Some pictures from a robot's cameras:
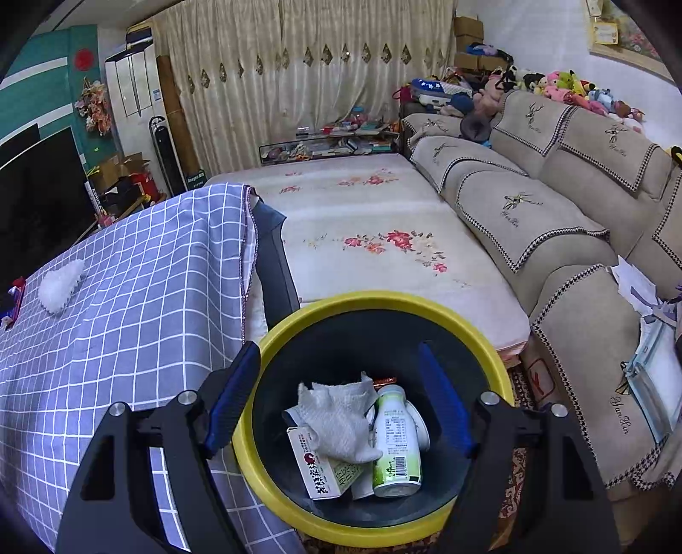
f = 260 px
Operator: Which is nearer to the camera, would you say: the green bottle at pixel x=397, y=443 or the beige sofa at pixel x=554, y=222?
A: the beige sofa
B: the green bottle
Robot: B
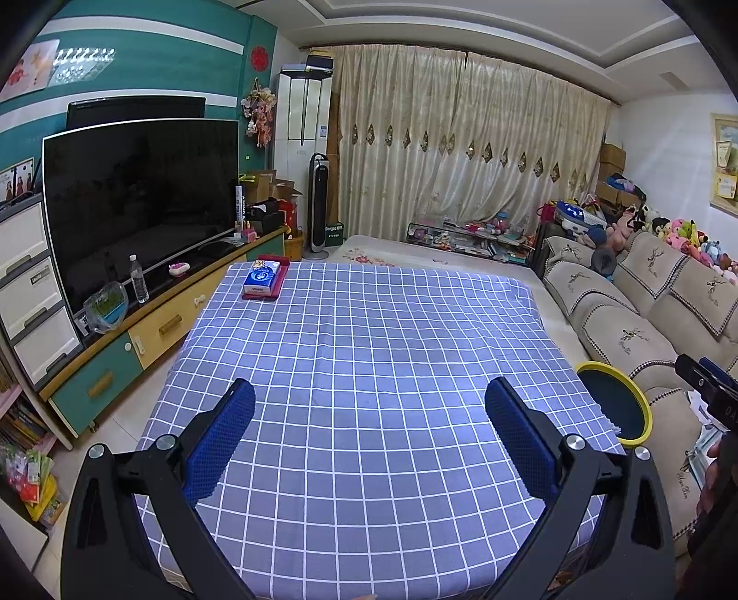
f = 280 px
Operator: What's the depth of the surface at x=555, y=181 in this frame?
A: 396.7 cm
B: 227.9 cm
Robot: B
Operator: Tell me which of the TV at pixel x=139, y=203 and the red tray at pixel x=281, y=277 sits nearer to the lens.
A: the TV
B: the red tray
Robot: B
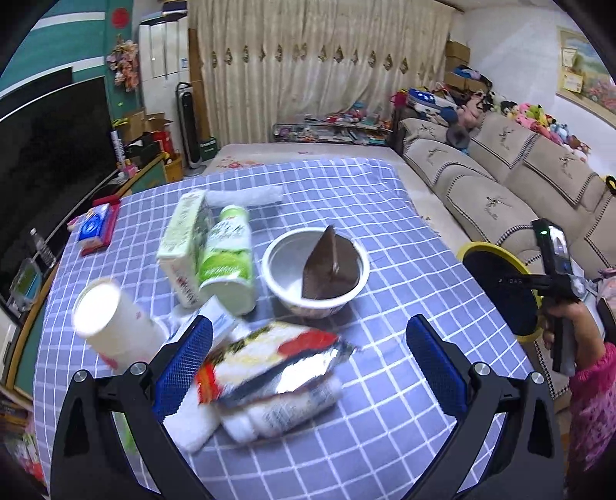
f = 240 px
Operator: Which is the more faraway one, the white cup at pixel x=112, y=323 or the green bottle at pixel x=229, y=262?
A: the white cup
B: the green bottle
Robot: B
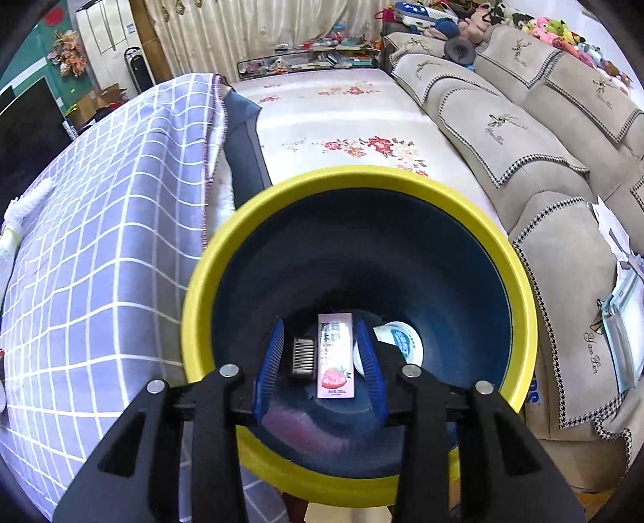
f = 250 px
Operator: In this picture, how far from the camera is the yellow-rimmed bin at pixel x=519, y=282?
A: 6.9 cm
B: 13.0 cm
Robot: B
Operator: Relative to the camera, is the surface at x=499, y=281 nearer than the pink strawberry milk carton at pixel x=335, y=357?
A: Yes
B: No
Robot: A
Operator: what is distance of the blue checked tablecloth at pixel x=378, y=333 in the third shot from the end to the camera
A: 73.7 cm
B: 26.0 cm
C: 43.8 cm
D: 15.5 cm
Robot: C
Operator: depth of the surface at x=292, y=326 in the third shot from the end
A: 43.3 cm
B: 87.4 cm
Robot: A
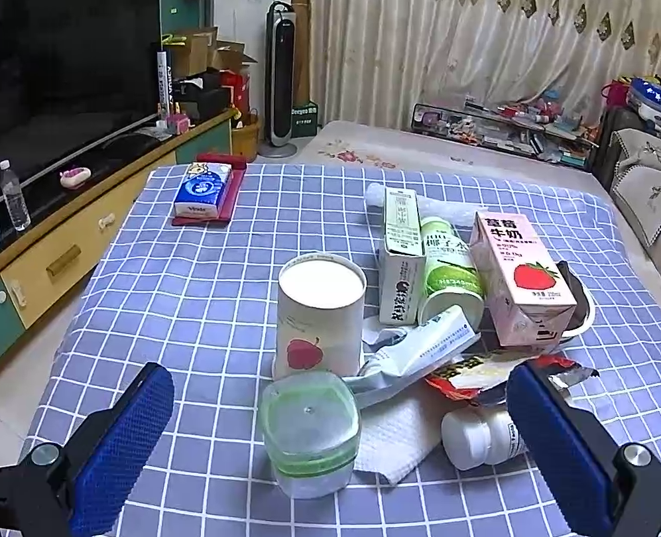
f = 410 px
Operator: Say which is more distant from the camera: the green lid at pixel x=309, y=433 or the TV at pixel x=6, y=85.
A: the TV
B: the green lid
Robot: A
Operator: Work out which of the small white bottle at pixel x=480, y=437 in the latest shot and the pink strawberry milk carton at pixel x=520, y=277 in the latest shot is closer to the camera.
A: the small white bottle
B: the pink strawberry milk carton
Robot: A
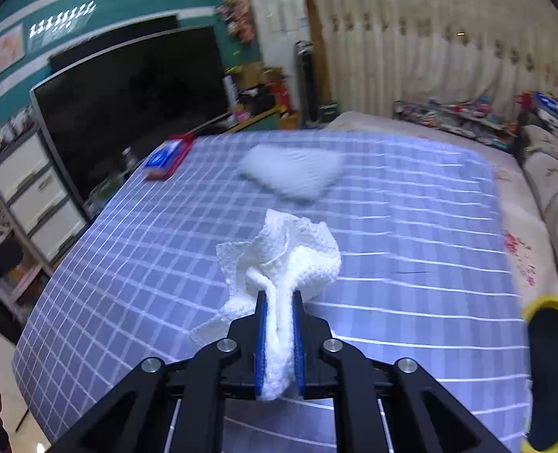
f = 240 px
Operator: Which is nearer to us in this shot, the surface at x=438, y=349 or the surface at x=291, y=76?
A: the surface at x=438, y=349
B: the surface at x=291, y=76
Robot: A
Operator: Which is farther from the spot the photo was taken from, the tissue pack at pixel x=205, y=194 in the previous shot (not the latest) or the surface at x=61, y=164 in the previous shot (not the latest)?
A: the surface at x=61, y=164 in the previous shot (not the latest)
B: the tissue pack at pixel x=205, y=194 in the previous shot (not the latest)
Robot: A
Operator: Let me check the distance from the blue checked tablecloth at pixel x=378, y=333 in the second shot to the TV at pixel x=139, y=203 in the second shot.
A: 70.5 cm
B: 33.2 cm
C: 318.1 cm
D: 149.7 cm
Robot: D
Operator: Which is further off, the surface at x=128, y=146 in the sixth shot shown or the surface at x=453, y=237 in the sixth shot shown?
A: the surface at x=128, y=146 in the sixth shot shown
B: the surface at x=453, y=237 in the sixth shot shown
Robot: A
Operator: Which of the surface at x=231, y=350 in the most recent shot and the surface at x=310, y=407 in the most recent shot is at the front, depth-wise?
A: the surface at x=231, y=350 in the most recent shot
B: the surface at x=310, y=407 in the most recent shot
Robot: A
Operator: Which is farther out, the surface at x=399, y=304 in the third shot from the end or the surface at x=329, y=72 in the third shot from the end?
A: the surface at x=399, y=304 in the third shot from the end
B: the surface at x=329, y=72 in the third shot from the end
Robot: B
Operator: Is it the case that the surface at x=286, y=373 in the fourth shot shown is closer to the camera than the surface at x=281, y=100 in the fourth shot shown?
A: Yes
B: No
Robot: A
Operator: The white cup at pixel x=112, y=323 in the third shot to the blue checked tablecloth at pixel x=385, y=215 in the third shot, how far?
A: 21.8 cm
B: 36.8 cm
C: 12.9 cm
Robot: B
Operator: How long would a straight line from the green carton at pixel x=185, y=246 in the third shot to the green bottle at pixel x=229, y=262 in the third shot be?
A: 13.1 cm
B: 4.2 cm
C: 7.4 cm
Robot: B
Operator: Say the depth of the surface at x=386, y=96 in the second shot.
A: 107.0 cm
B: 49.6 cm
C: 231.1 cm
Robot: C
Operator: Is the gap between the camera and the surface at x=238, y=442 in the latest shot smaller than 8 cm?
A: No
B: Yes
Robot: A
